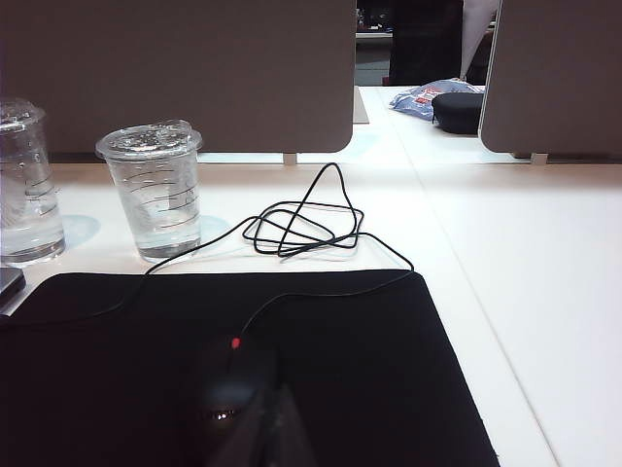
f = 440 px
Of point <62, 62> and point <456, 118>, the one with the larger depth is point <456, 118>.
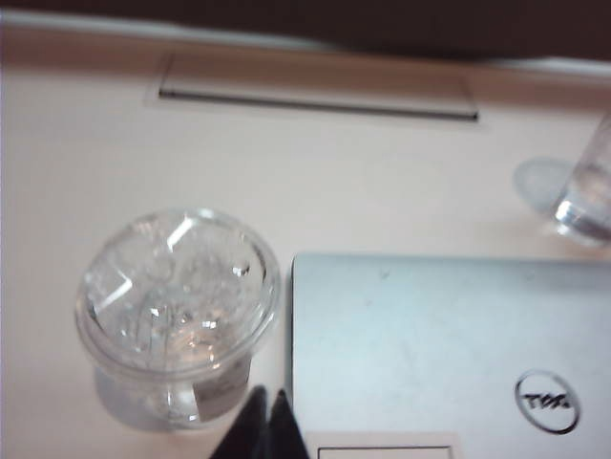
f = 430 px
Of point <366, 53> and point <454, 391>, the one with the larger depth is point <366, 53>.
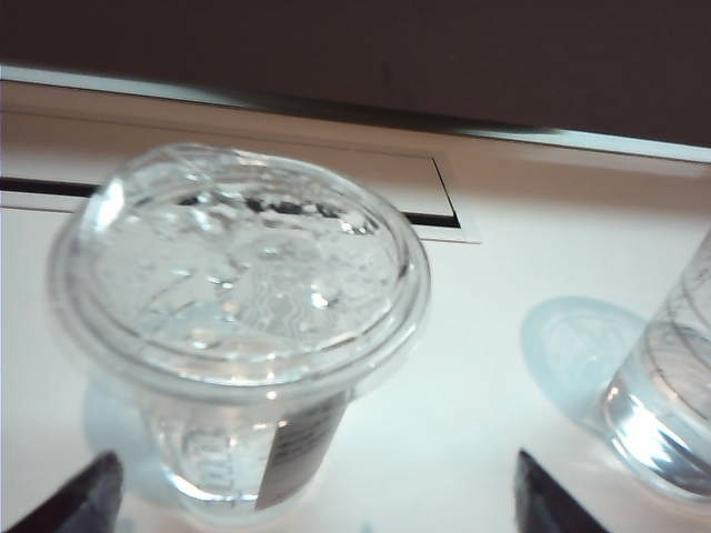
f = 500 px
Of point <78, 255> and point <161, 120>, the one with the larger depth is point <161, 120>.
